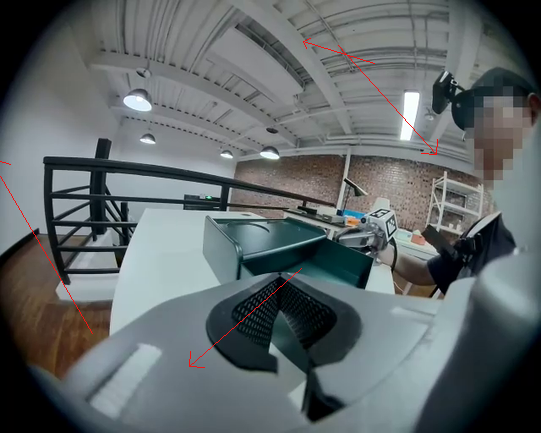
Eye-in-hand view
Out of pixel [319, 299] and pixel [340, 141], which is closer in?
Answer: Pixel [319, 299].
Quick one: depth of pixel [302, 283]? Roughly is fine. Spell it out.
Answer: Nine centimetres.
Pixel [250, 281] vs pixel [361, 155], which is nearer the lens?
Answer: Pixel [250, 281].
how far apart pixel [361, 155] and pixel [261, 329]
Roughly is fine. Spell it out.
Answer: Three hundred ninety-one centimetres.
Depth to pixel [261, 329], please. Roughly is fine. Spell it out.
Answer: Eight centimetres.
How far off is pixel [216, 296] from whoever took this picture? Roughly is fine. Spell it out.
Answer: Seven centimetres.
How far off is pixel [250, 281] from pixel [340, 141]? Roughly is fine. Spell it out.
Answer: Three hundred ninety-two centimetres.
